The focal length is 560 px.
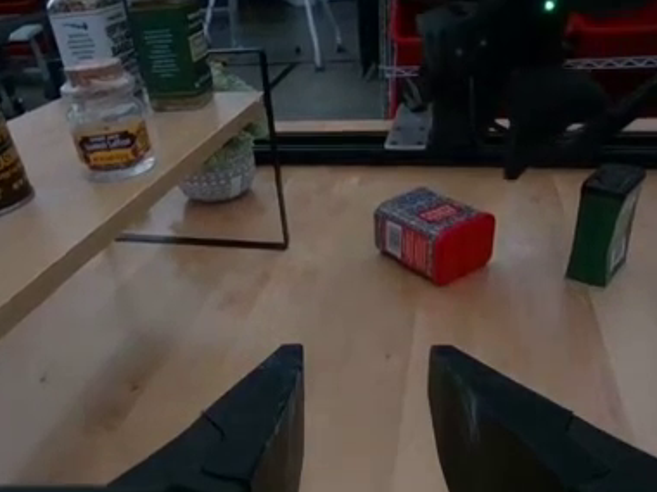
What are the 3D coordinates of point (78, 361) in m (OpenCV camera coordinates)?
(-0.186, 0.086, 0.408)

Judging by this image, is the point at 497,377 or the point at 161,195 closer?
the point at 497,377

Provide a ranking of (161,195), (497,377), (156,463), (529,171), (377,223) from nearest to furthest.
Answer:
1. (156,463)
2. (497,377)
3. (161,195)
4. (377,223)
5. (529,171)

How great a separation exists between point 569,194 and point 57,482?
1.743 ft

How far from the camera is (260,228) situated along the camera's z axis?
57.1 cm

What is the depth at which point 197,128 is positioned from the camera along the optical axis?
1.269ft

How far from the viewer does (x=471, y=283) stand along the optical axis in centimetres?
46.0

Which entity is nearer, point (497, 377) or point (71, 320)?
point (497, 377)

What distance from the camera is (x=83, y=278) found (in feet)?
1.682

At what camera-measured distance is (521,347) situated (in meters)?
0.387

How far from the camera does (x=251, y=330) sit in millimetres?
425

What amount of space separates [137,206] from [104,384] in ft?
0.519

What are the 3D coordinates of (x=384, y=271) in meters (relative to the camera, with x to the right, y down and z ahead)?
(0.048, 0.023, 0.486)

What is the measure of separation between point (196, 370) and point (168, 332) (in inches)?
2.14

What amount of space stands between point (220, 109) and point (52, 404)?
0.242 m

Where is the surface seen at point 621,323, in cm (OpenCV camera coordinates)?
(21.1, 5.6, 40.2)

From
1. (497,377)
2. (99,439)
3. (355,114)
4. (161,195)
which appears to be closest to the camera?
(497,377)

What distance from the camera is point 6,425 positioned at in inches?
13.96

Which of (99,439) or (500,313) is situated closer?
(99,439)

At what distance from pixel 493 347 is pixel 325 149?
0.396m

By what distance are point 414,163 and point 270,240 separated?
23.3 centimetres

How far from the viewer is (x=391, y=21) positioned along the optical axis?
1.936 m

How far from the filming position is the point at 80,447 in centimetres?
33.4
